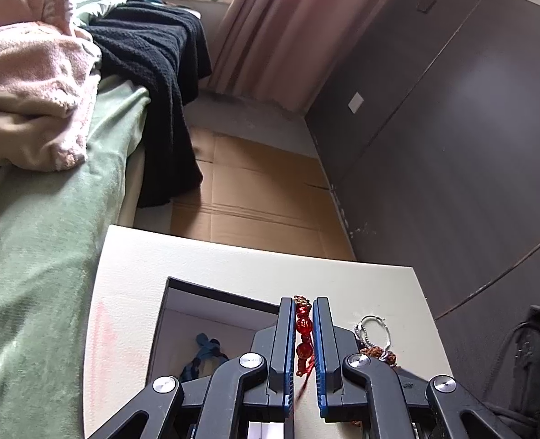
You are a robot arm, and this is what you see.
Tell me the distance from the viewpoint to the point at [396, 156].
About 92.2 cm.
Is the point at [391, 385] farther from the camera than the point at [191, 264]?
No.
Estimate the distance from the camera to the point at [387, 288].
It's roughly 36.0 cm from the lens.
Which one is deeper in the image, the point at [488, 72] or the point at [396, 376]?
The point at [488, 72] is farther.
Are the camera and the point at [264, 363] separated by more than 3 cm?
Yes.
